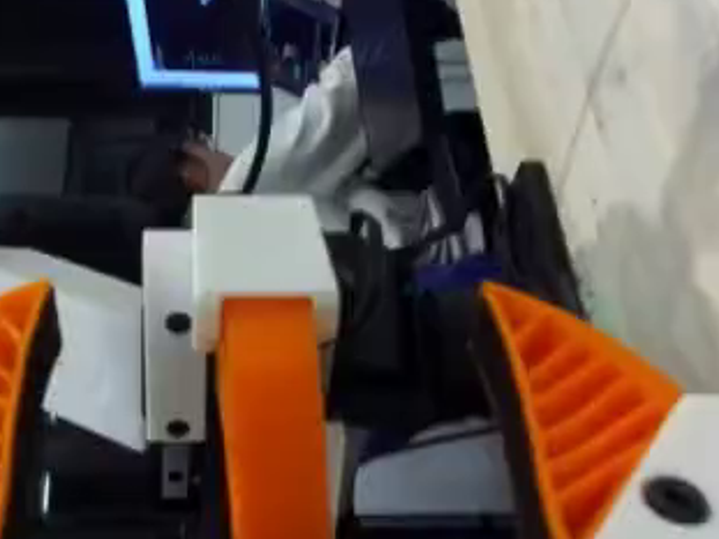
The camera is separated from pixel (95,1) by 352 cm.
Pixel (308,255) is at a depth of 20 cm.
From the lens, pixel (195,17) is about 211 cm away.
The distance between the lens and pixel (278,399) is 18 cm.
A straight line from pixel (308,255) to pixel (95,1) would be 368 cm long.
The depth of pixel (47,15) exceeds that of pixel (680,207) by 315 cm.
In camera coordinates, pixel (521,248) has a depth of 46 cm.
